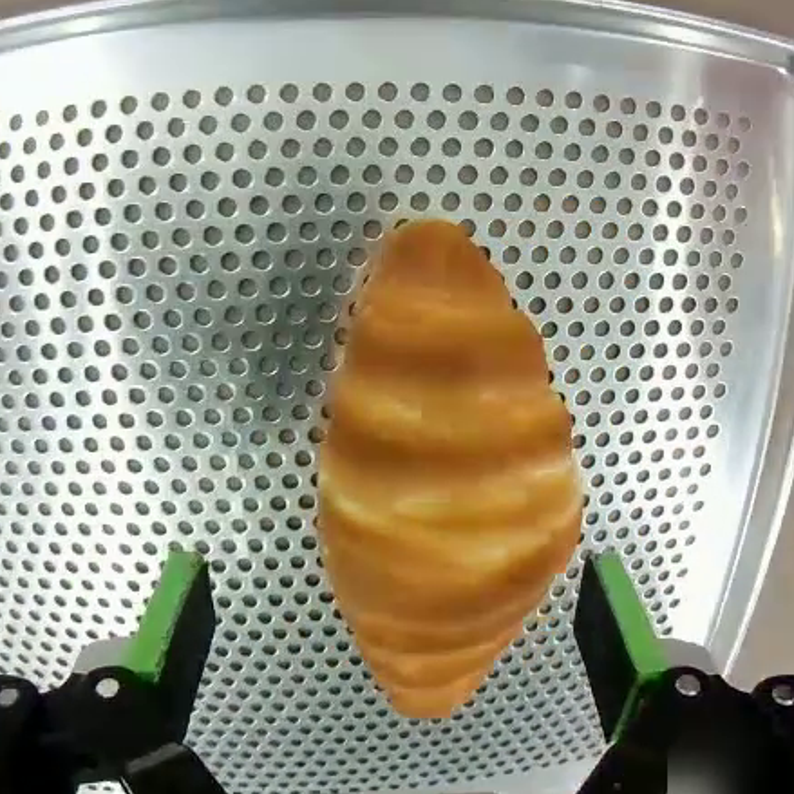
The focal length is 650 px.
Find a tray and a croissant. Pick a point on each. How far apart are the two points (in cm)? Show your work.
Tray: pixel (85, 297), depth ≈ 15.9 cm
Croissant: pixel (449, 462), depth ≈ 14.1 cm
Difference across the image ≈ 10.2 cm
Depth difference = 15.9 − 14.1 = 1.8 cm
Straight-line distance = √(difference across the image² + depth difference²) = √(10.2² + 1.8²) = 10.4 cm
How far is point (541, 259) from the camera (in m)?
0.173
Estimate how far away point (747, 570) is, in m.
0.211
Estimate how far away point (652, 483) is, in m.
0.199
